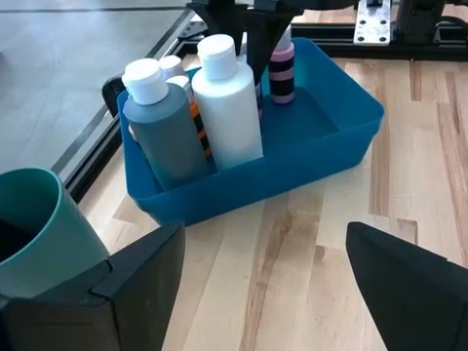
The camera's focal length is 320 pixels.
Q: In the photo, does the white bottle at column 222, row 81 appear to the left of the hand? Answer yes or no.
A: yes
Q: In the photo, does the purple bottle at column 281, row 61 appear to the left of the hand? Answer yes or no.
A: no
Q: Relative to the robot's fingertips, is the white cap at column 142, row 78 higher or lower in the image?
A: higher
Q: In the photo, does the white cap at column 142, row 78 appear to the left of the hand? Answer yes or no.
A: yes
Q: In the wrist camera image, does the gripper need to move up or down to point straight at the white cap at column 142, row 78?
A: up
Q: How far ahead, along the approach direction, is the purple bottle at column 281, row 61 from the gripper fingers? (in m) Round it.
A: about 0.31 m
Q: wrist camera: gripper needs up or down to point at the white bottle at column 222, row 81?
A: up
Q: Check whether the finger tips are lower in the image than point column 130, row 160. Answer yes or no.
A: yes
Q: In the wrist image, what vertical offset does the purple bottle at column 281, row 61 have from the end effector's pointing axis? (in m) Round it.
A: up 0.06 m
